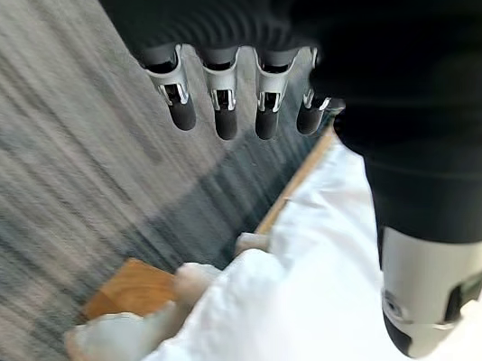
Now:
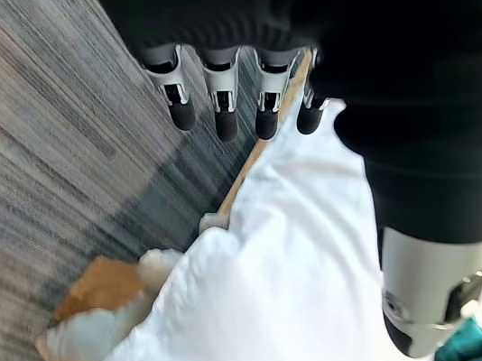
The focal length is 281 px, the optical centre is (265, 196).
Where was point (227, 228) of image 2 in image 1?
[267, 250]
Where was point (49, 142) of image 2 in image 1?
[106, 143]
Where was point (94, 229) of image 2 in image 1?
[132, 231]
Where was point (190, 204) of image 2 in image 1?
[223, 218]
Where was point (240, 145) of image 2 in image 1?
[279, 166]
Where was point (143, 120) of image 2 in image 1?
[192, 132]
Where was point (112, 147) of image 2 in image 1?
[160, 155]
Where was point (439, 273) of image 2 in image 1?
on the gripper
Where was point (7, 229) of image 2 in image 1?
[55, 220]
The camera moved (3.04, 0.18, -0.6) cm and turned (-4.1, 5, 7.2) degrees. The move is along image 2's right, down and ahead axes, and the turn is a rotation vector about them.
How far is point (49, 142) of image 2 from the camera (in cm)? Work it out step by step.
Match in image 1: (106, 143)
Lens distortion: small
With the camera's turn undone = (106, 143) rotated by (4.1, -5, -7.2) degrees = (62, 142)
Parallax in x = 62 - 49 = 13 px
Pixels from centre = 62 - 265 = -203 px
Depth = (focal length · move right - pixels from centre · move ahead) / parallax = (281 · 3.04 - (-203) · (-0.6)) / 13 = (854.24 - 121.8) / 13 = 732.44 / 13 = 56.3 cm
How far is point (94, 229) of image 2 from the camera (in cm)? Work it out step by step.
Match in image 1: (132, 231)
Lens distortion: small
With the camera's turn undone = (132, 231) rotated by (4.1, -5, -7.2) degrees = (106, 230)
Parallax in x = 106 - 94 = 12 px
Pixels from centre = 106 - 265 = -159 px
Depth = (focal length · move right - pixels from centre · move ahead) / parallax = (281 · 3.04 - (-159) · (-0.6)) / 12 = (854.24 - 95.4) / 12 = 758.84 / 12 = 63.2 cm
